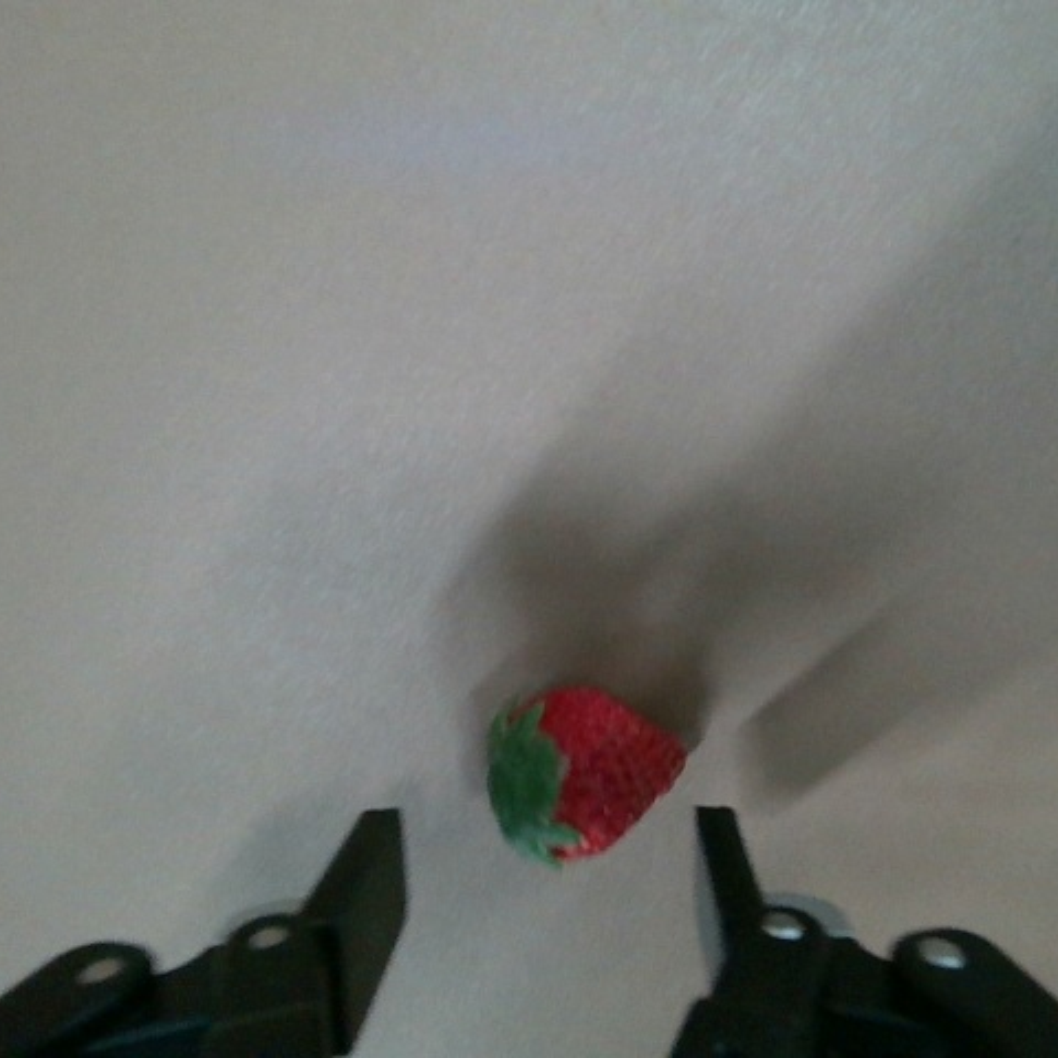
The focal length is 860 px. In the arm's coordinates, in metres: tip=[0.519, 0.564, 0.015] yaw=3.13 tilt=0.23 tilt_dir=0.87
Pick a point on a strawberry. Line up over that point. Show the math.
Strawberry: pixel (583, 774)
Going straight down, the gripper lands at: (548, 842)
Gap right in the image ≈ 0.009 m
Gap up in the image ≈ 0.022 m
Image right, in the arm's axes = (cos(yaw), sin(yaw)) = (cos(3.13), sin(3.13)) = (-1.000, 0.012)
Image up, in the arm's axes = (-sin(yaw), cos(yaw)) = (-0.012, -1.000)
Move = gap right · image right + gap up · image up = 0.009 · (-1.000, 0.012) + 0.022 · (-0.012, -1.000) = (-0.009, -0.022) m
New position = tip + move = (0.519, 0.564) + (-0.009, -0.022) = (0.510, 0.542) m
Length of the move = √((-0.009)² + (-0.022)²) = 0.024 m
Lined up already (within 0.02 m)? 0.024 ≥ 0.02, so no
